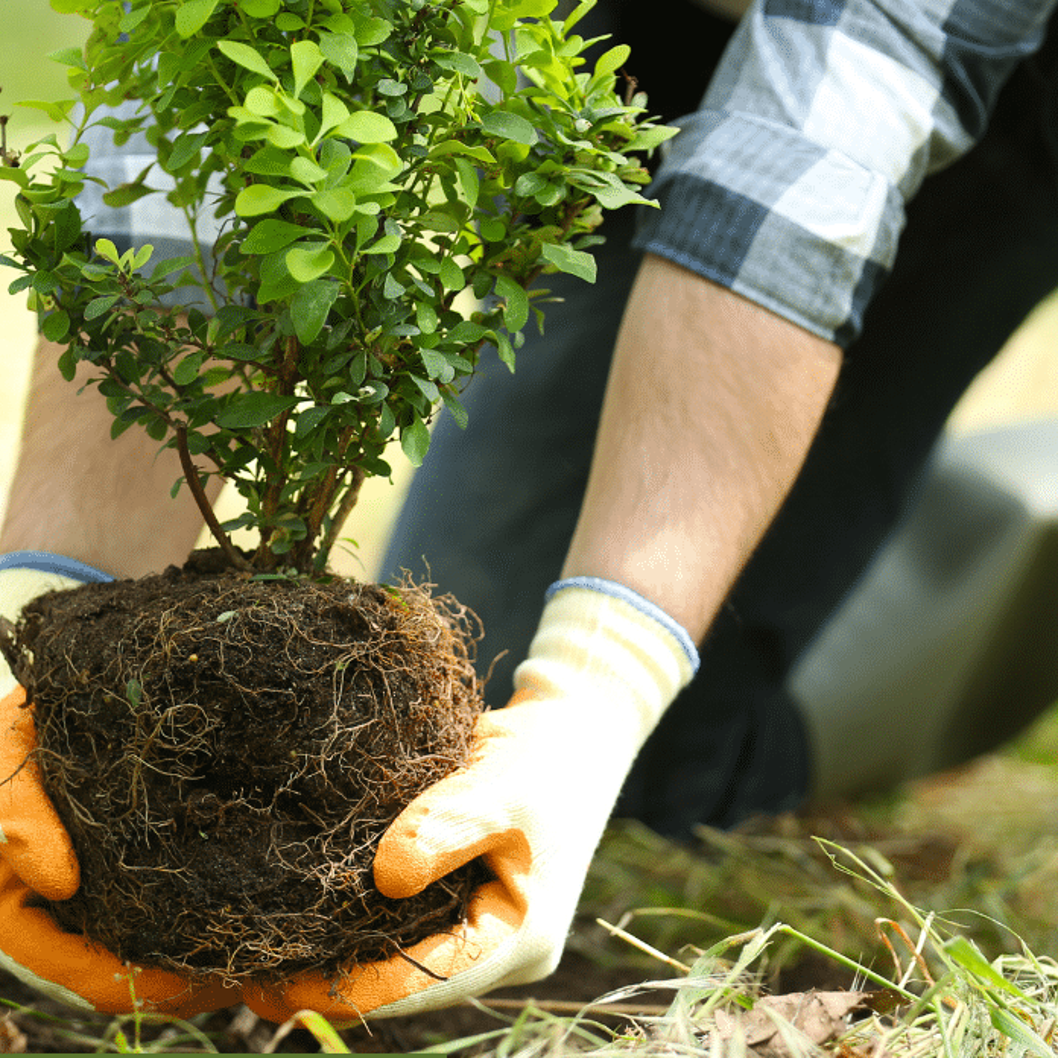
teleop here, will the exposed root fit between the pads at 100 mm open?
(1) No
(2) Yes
1
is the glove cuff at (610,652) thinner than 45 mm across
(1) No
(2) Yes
1
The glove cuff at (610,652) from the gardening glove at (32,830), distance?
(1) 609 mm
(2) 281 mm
2
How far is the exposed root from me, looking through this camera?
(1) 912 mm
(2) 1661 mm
1
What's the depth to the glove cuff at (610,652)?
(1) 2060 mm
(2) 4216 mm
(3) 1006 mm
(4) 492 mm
3
